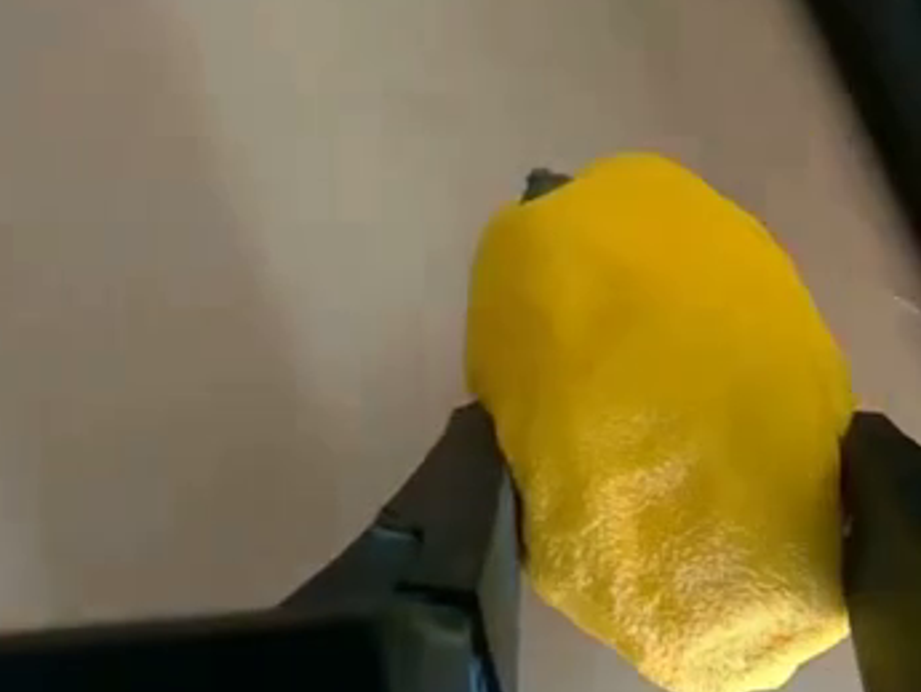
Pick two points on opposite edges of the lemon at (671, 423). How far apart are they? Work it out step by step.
Real span ≈ 6.3 cm
Edge pixels: (592, 166), (754, 689)
Span in pixels = √((754 - 592)² + (689 - 166)²) = 548 px
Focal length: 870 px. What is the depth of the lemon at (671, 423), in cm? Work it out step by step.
Depth = focal length · real span / span in pixels = 870 · 6.3 / 548 = 10.0 cm
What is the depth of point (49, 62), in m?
0.14
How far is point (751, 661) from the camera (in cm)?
9.6
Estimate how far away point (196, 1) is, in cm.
13.9
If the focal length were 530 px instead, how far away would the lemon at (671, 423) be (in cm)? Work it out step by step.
Depth = focal length · real span / span in pixels = 530 · 6.3 / 548 = 6.1 cm
